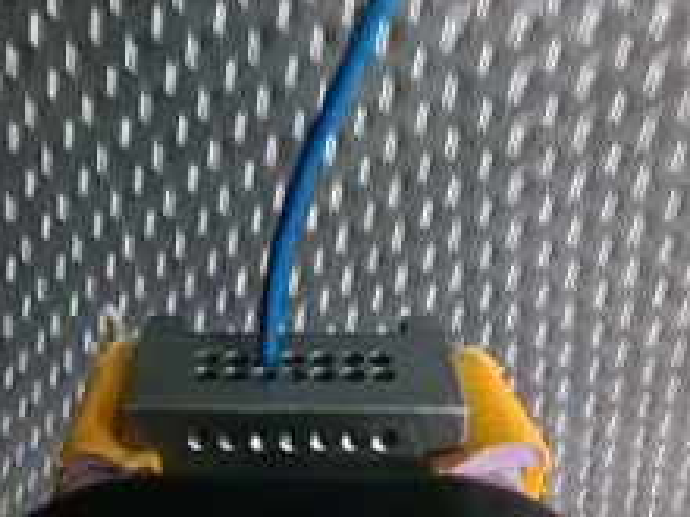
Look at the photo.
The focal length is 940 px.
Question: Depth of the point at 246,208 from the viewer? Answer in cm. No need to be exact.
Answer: 33 cm

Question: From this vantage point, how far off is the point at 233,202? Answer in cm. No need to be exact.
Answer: 33 cm

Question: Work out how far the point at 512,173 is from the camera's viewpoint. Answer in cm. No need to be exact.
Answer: 32 cm

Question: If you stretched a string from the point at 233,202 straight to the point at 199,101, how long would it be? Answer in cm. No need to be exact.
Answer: 4 cm

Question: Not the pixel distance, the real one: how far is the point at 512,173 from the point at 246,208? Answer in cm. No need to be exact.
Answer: 9 cm

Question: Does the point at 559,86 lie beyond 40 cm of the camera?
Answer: no

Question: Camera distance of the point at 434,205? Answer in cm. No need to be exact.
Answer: 33 cm

